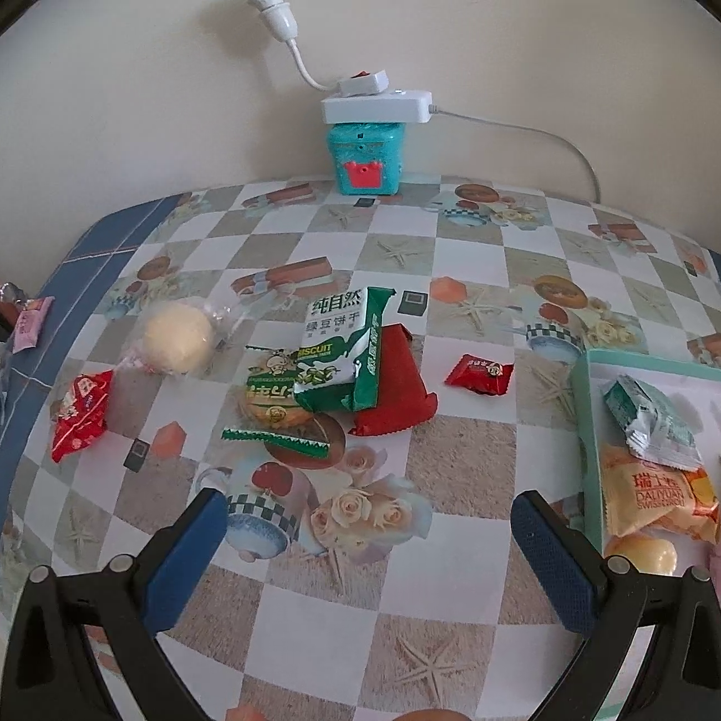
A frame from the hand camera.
### Packing a shelf left to right in the order shown in the photo, does the red packet at (84, 404) go in before or after the green biscuit pack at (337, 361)?
before

### If the small red candy at (485, 376) were used as a stand-in for the size of the green biscuit pack, would that underestimate or overestimate the size of the green biscuit pack?
underestimate

### With a horizontal ruler's zero at the left edge of the photo, which has the smaller reading, the green biscuit pack or the small red candy at (485, 376)?
the green biscuit pack

### Which side of the red packet at (84, 404) needs a block so the small red candy at (485, 376) can't slide sideways into it, left or right, from the camera's view?
right

